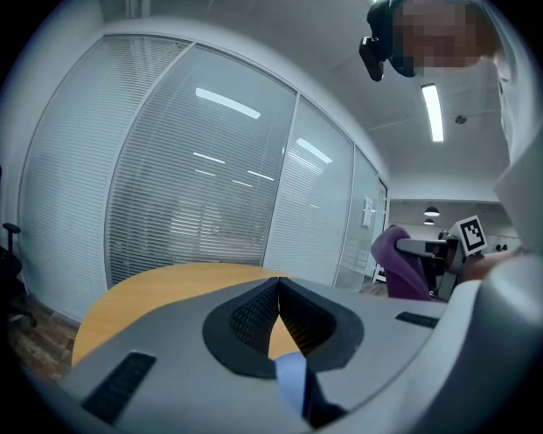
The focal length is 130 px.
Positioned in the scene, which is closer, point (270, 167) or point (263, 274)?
point (263, 274)

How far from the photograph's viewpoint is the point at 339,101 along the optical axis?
4.312ft

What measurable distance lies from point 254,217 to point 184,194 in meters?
0.468

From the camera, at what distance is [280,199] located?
988 millimetres

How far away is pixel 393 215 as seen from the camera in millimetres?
2831

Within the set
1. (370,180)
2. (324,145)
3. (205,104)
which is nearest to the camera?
(205,104)

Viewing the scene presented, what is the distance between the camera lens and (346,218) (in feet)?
4.857

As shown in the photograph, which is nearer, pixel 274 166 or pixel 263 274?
pixel 263 274

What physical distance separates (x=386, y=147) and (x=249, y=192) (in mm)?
3540

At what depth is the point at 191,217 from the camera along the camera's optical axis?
2.351 ft

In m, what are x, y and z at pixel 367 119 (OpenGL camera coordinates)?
(1.800, 1.837, -1.770)

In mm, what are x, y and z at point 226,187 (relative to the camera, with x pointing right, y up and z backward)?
(-283, 188, -804)

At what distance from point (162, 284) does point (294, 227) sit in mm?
932

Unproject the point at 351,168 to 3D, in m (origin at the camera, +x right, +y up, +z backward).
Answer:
(1.039, 0.631, -1.480)

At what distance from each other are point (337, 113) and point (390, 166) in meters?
2.489

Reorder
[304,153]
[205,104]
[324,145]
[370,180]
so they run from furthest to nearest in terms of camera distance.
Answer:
[370,180]
[324,145]
[304,153]
[205,104]

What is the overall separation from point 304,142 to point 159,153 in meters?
1.100

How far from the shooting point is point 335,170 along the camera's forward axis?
1.303 meters

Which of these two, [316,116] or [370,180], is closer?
[316,116]

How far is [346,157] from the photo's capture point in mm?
1414

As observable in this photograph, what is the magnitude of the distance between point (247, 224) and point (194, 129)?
706 mm

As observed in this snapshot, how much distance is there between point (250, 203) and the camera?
892mm

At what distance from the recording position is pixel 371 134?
183.8cm
